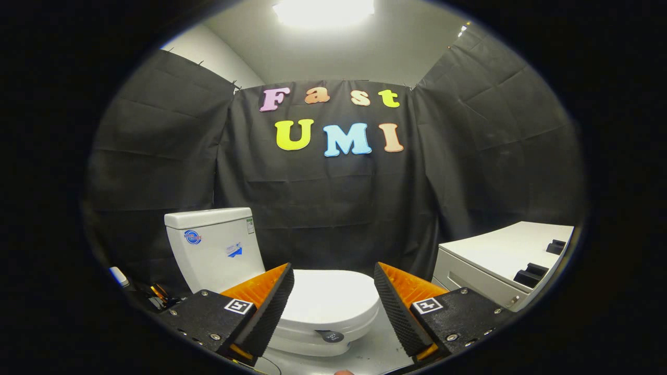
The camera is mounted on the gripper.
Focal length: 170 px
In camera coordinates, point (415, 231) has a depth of 112.6 centimetres.
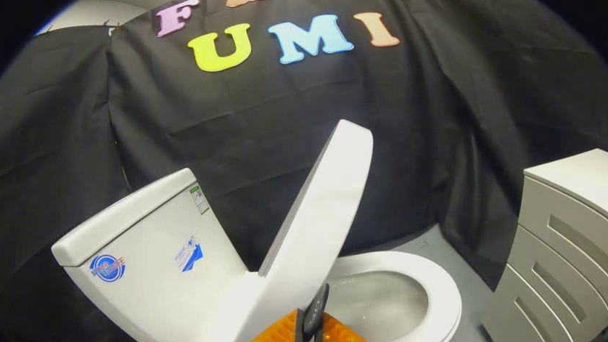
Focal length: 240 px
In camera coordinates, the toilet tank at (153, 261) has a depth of 24.8 centimetres.
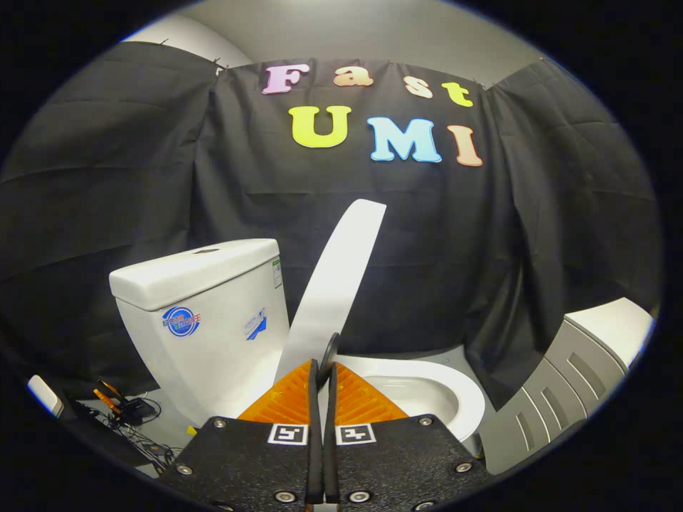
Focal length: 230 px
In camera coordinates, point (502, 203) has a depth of 93.4 centimetres.
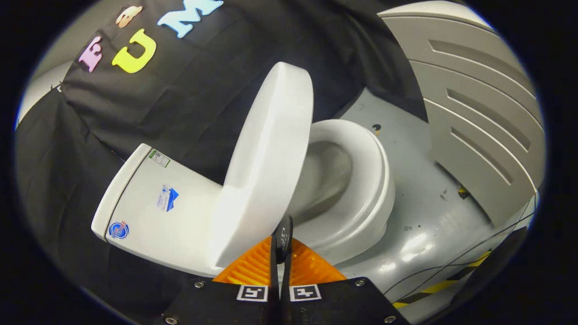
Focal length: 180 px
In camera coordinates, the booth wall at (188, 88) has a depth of 77.3 centimetres.
